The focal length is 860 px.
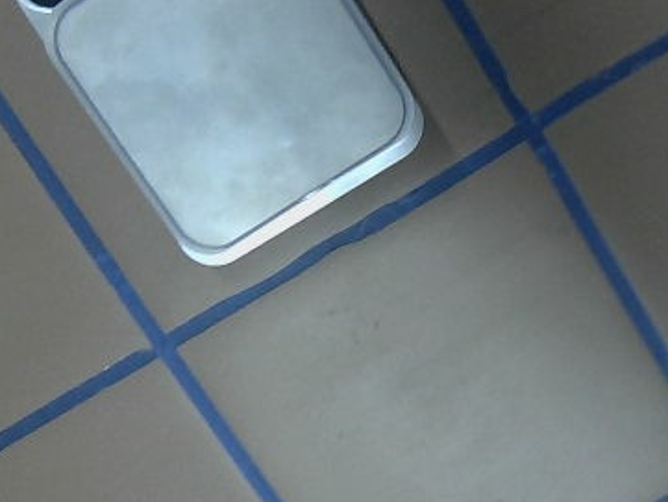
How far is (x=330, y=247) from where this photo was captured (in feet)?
1.509

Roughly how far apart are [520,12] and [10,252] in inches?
11.51

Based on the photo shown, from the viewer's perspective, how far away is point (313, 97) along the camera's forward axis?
0.418 metres

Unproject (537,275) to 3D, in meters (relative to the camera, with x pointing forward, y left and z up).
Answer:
(0.455, -0.110, -0.013)

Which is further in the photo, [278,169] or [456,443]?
[456,443]

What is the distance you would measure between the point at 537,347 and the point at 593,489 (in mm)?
90

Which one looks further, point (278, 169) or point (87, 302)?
point (87, 302)

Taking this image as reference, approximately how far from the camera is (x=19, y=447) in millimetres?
482

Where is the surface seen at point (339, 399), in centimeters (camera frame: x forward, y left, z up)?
(46.9, -0.3, -8.1)

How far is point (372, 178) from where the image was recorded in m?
0.455

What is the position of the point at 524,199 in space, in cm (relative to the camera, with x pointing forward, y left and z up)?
(45.1, -10.1, 2.8)

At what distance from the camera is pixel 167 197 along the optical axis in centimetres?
43.4

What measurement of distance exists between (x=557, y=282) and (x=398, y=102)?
0.428ft

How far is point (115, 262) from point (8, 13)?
0.434ft

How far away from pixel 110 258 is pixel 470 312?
193mm

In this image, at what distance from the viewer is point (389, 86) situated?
416 mm

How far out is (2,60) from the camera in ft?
1.508

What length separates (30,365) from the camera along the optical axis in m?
0.476

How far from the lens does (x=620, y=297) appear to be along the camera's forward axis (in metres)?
0.453

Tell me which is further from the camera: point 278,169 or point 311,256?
point 311,256

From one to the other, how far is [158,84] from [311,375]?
0.549 feet
